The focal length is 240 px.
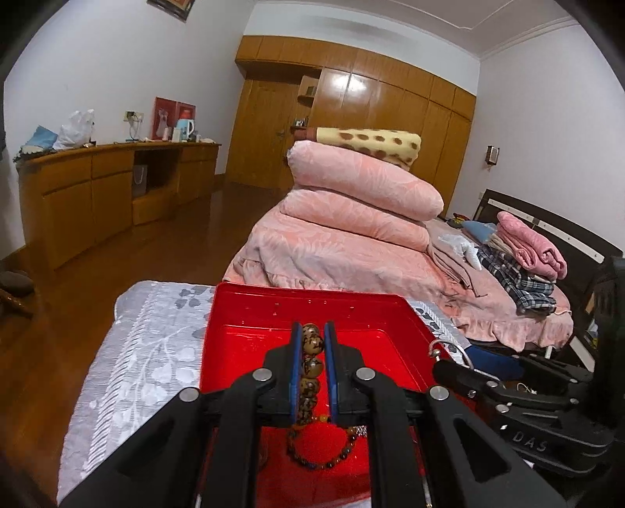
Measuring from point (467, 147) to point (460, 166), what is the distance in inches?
12.73

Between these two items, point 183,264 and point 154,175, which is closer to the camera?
point 183,264

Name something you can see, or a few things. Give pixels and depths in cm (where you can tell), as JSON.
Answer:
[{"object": "red tray", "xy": [313, 309], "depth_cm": 30.0}, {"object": "dark bead bracelet", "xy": [324, 449]}, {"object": "brown bead bracelet", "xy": [311, 354]}]

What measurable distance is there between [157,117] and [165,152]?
50.7cm

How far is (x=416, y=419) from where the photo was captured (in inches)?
2.46

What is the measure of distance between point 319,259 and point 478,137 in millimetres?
3310

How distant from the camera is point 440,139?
2699 millimetres

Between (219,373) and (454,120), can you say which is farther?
(454,120)

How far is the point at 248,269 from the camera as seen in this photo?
2.509 feet

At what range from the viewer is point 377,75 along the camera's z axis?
2406 millimetres

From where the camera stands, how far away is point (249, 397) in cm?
6.4

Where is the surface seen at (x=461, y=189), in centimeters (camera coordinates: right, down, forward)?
(209.2, -107.5, 278.3)

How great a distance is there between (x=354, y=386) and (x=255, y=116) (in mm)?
4068

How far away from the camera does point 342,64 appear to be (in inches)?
93.63

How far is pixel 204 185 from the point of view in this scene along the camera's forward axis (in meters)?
2.33

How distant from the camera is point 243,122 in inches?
128.36

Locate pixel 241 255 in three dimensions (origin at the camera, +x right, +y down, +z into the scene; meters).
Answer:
(-0.239, -0.037, 0.784)
